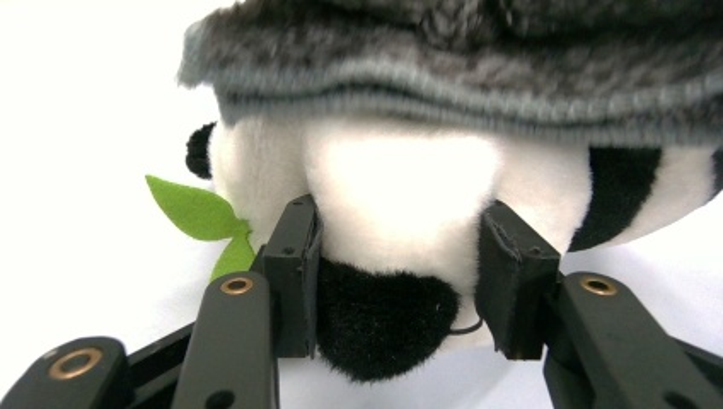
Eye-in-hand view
Q: how far away is the black-and-white plush panda near (401, 222) from the spot at pixel (478, 123)
Roughly is fine. Don't use digits.
A: Four centimetres
Q: What's nearer the camera in this picture, the spot at pixel (519, 311) or the spot at pixel (357, 334)?
A: The spot at pixel (519, 311)
Q: Tell me the distance from the viewpoint to the black-and-white plush panda near (401, 222). Roughly is fine. Don't use digits.
A: Eleven centimetres
Q: Need depth of the spot at pixel (79, 316) from the camera. Roughly is fine. Don't use digits.
A: Thirteen centimetres
